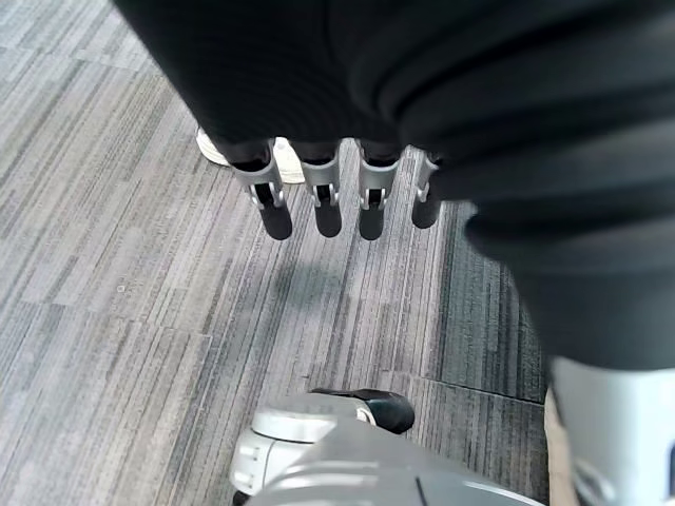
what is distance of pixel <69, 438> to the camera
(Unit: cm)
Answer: It's 49.1 cm away.
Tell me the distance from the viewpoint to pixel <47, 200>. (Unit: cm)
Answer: Estimated at 60.3 cm.
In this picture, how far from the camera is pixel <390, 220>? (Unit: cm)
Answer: Maybe 64.5 cm.
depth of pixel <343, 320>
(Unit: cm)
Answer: It's about 57.7 cm away.
